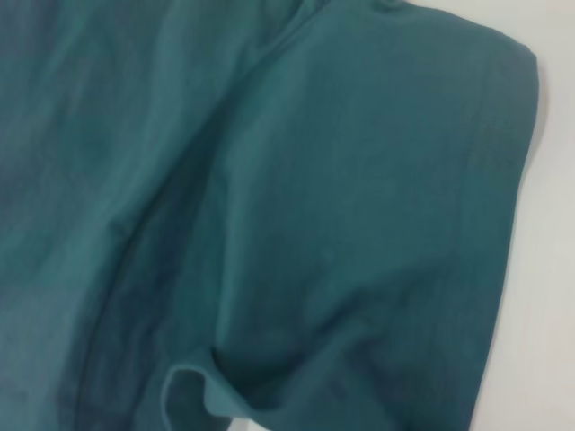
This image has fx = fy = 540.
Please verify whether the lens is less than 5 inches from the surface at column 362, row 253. No.
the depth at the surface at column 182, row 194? 8.0 inches.
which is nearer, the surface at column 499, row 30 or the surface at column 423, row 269 The surface at column 423, row 269.
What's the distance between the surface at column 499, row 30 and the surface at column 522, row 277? 4.1 inches.
